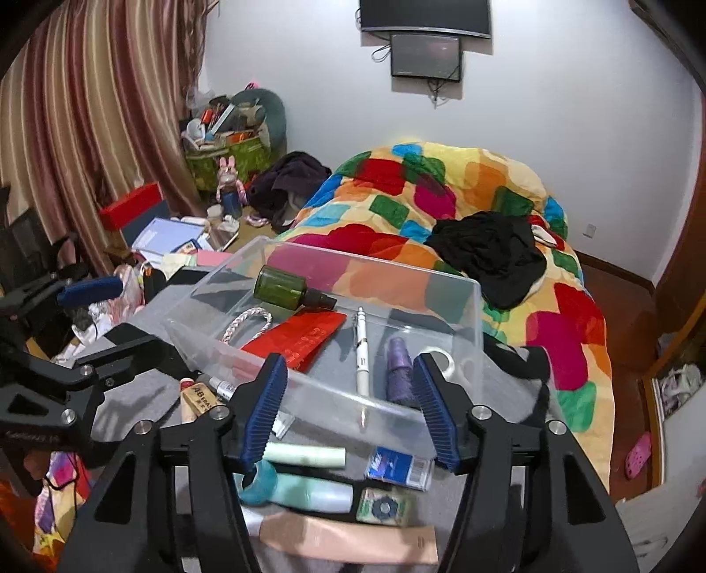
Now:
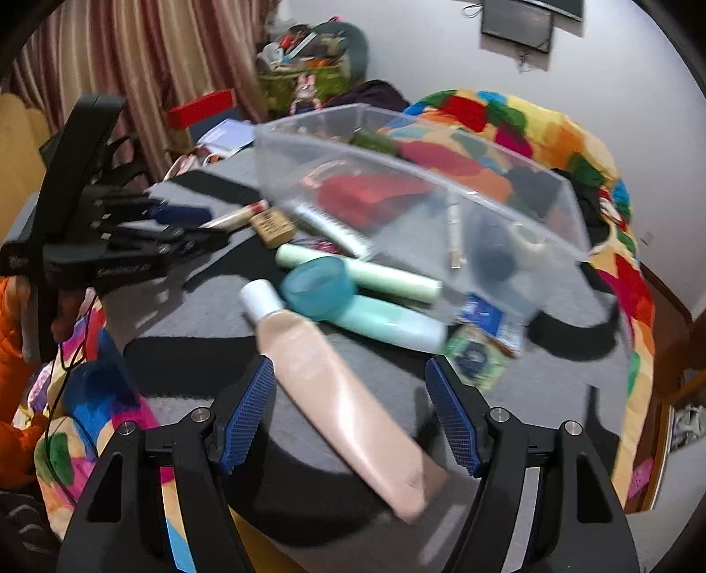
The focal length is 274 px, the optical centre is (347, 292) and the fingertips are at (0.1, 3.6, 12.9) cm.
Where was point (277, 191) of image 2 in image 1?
[199, 358]
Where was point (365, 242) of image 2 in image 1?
[280, 416]
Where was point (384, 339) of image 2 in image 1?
[304, 510]
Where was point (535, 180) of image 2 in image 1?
[445, 292]
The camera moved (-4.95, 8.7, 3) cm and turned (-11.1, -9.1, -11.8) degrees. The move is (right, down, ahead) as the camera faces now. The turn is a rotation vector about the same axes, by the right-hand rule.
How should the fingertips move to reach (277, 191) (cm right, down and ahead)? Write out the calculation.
Match in image 1: (199, 358)
Lens distortion: too large to triangulate
Depth by eye ≈ 22.4 cm
Right of the camera ≈ -6.1 cm
Down from the camera ≈ -9.0 cm
Offset = (right, down, depth) - fingertips = (-6.1, -9.0, 22.4) - (0.1, 3.6, 12.9) = (-6.2, -12.6, 9.5) cm
Between the fingers? no
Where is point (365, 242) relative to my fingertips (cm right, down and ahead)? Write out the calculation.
Match in image 1: (280, 416)
Lens distortion: too large to triangulate
Depth by eye ≈ 19.6 cm
Right of the camera = (x - centre x) × depth / focal length = (365 - 347) × 19.6 / 274 = 1.3 cm
Down from the camera = (y - centre y) × depth / focal length = (242 - 292) × 19.6 / 274 = -3.6 cm
Offset = (right, down, depth) - fingertips = (1.3, -3.6, 19.6) - (0.1, 3.6, 12.9) = (1.2, -7.2, 6.7) cm
Between the fingers? no
